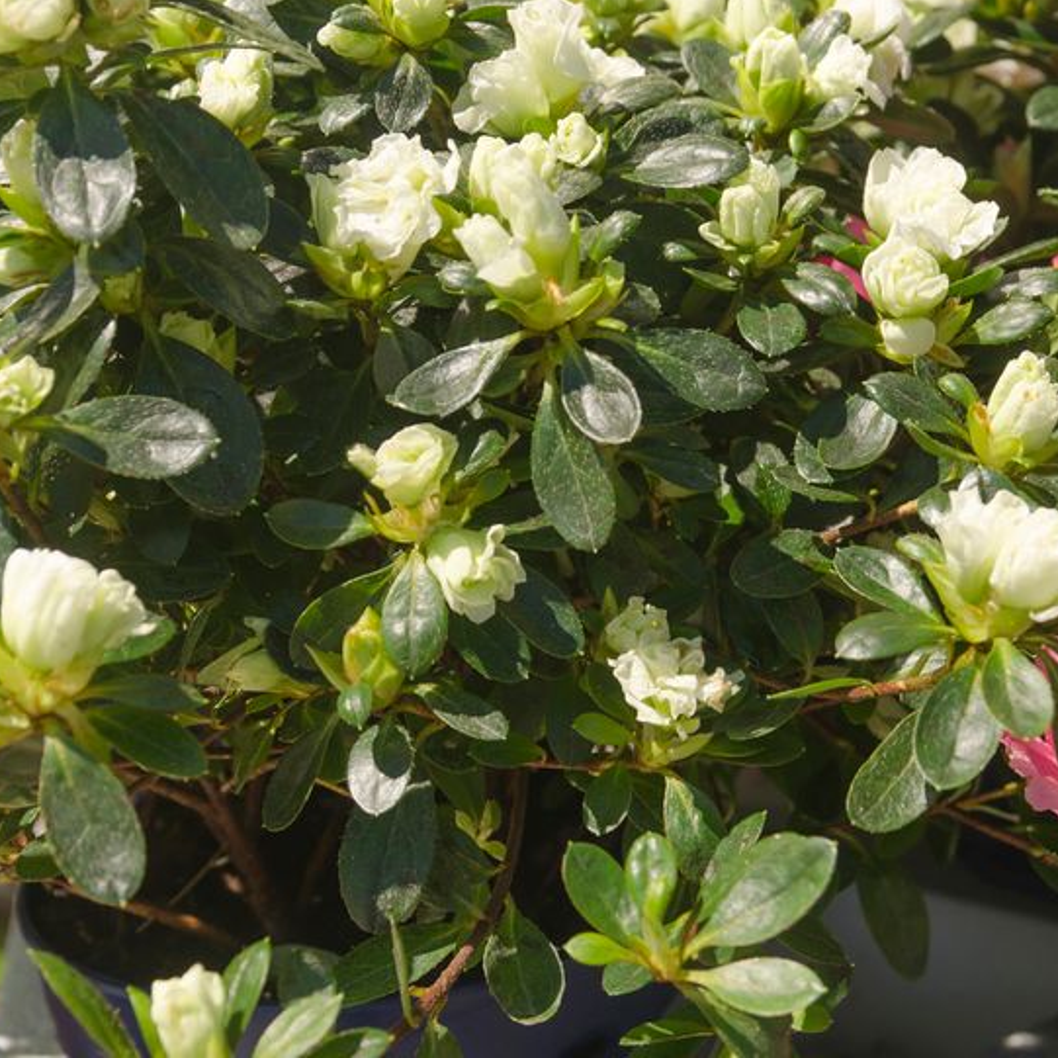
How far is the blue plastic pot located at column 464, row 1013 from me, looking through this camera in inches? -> Approximately 24.5 inches.
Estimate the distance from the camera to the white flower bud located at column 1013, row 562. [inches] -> Somewhere near 21.0 inches.
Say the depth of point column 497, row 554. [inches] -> Around 22.2 inches.
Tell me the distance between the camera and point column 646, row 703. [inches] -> 22.5 inches from the camera.
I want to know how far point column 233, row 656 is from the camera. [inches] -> Approximately 23.2 inches.
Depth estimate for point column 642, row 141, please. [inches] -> Point column 642, row 141 sits about 24.2 inches away.
